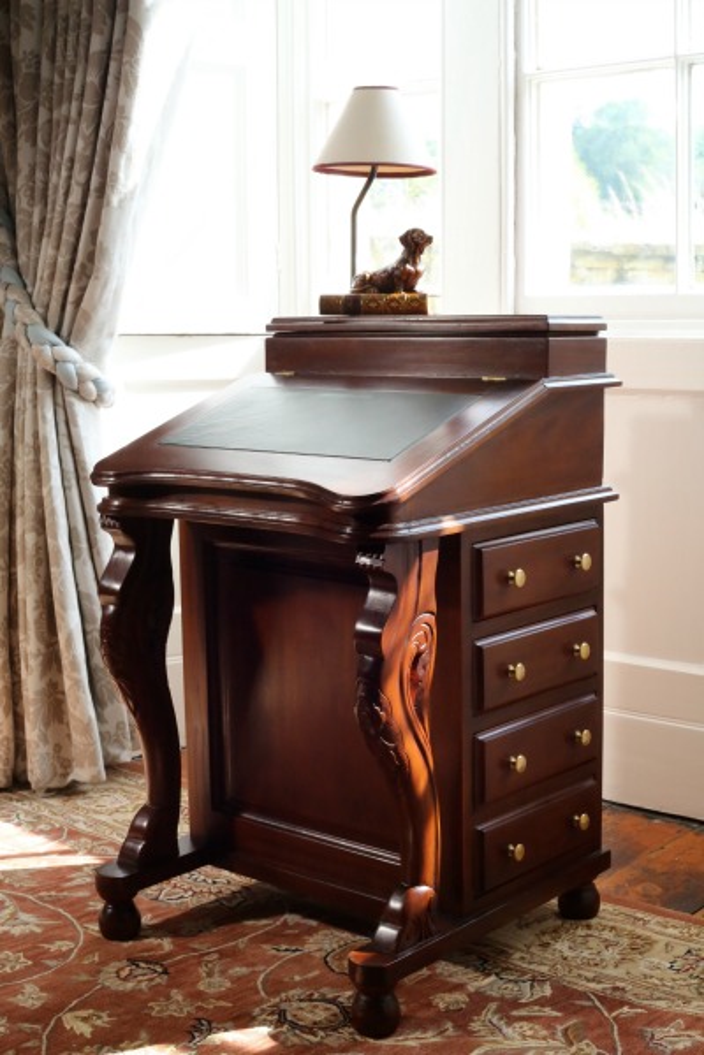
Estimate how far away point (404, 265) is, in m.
3.215
